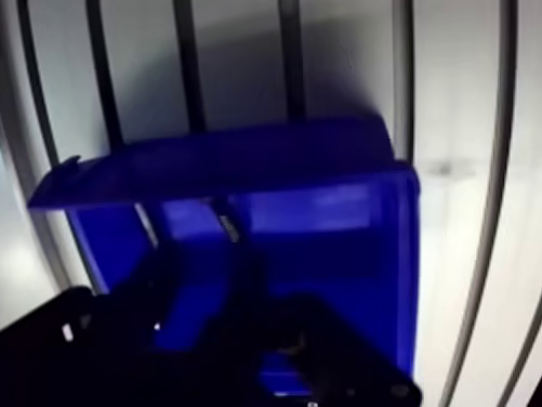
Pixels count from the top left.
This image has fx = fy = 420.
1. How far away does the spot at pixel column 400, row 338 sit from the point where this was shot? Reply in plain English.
The distance from the camera to the spot at pixel column 400, row 338 is 0.152m.
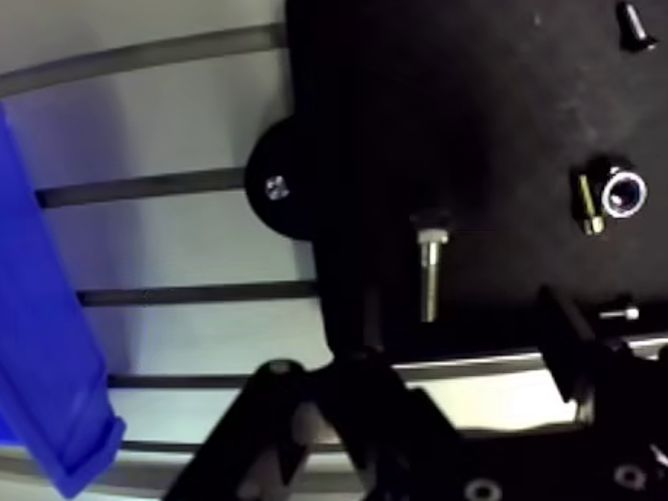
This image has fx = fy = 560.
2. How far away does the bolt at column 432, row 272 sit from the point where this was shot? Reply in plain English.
The distance from the camera to the bolt at column 432, row 272 is 0.199m.
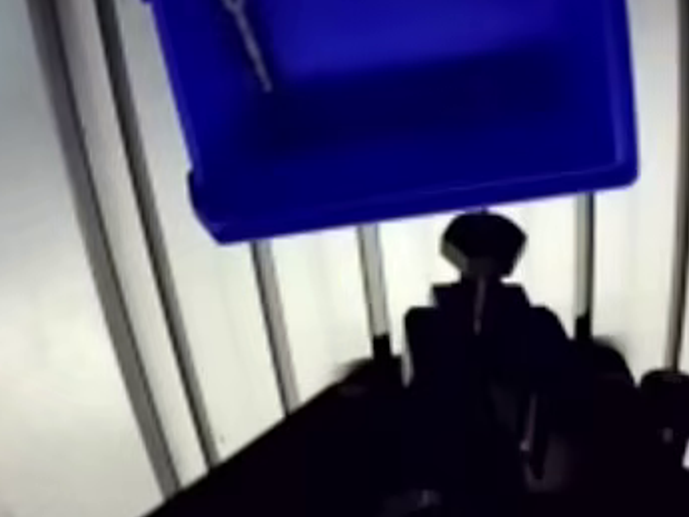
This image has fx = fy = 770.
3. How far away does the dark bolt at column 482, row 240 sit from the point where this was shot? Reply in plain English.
The distance from the camera to the dark bolt at column 482, row 240 is 0.177m.
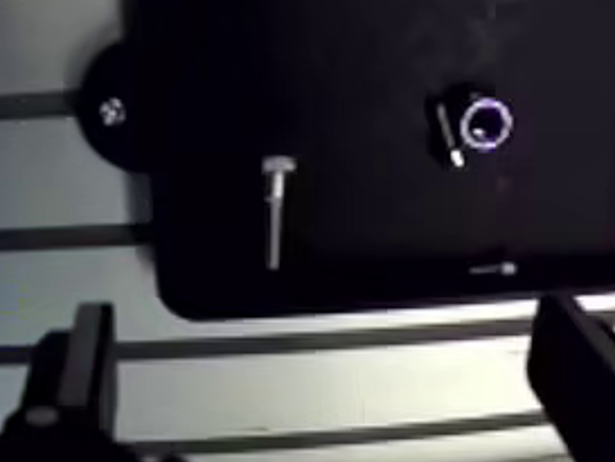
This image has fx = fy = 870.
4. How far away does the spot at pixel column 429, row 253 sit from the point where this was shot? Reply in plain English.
The distance from the camera to the spot at pixel column 429, row 253 is 0.318m.
